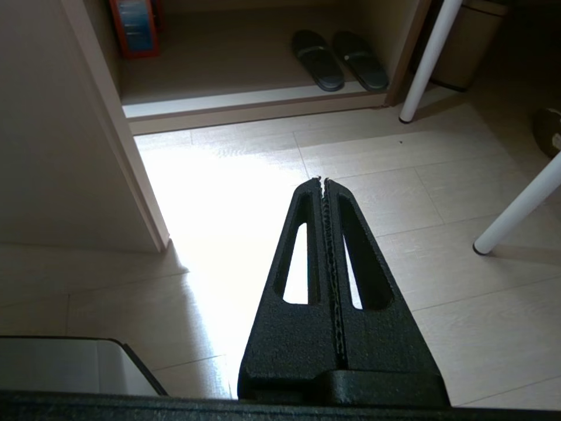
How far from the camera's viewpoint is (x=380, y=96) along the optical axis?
3.777 feet

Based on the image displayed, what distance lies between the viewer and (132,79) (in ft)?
3.621

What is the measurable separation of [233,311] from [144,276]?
216 millimetres

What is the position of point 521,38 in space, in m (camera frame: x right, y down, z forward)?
(0.927, -0.659, 1.423)

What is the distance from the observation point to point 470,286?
0.860 meters

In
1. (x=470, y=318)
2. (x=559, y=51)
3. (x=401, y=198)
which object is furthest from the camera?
(x=559, y=51)

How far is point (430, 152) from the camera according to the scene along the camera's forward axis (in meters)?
1.086

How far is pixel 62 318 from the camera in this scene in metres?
0.779

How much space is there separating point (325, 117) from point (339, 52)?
227mm

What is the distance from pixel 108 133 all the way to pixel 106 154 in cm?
4.6

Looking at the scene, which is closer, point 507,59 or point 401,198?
point 401,198

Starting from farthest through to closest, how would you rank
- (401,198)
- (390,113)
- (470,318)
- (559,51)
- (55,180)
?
(559,51)
(390,113)
(401,198)
(470,318)
(55,180)

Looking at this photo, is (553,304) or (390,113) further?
(390,113)

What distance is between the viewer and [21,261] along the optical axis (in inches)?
33.10

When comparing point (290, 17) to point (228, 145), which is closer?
point (228, 145)

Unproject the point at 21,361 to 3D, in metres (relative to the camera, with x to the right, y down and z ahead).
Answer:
(-0.323, 0.188, 0.468)

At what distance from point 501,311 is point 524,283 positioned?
4.03 inches

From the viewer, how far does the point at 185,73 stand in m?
1.124

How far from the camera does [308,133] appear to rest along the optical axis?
1.104 meters

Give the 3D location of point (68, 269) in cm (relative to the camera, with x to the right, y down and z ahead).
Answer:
(-46.9, 13.2, 83.6)

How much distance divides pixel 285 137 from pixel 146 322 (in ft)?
2.021

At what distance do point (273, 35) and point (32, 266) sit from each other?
0.953 m

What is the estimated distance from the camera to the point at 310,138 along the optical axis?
1096 mm
